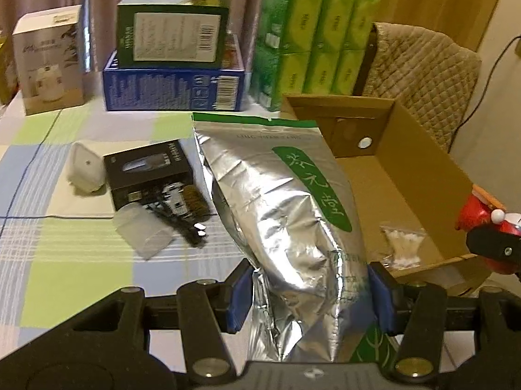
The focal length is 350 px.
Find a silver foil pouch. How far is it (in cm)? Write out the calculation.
Position in the image: (279, 190)
Endpoints: (238, 245), (357, 216)
Span in pixels = √((357 − 238)² + (245 − 216)²) = 122 px
Physical span ≈ 5.2 cm
Distance from the camera = focal length × physical span / span in pixels = 350 × 5.2 / 122 = 14.9 cm
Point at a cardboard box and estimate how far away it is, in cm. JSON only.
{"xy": [168, 87], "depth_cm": 59.7}
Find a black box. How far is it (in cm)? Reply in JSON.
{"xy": [137, 173], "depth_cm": 43.7}
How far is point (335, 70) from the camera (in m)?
0.748
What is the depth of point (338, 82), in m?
0.782
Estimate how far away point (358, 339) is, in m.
0.123
